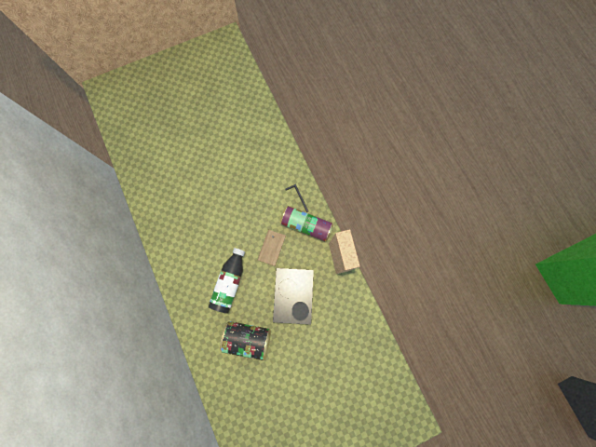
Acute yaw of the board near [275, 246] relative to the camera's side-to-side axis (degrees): 71°
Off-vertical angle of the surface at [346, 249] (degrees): 90°
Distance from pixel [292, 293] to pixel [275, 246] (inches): 5.3 inches
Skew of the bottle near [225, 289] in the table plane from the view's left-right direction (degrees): 72°
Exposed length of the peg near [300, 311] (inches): 1.7 inches
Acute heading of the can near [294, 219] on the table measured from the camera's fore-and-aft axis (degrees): 69°
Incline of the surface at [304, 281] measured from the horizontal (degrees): 0°
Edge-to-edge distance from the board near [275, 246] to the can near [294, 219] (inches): 0.9 inches
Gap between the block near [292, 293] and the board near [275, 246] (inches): 0.3 inches
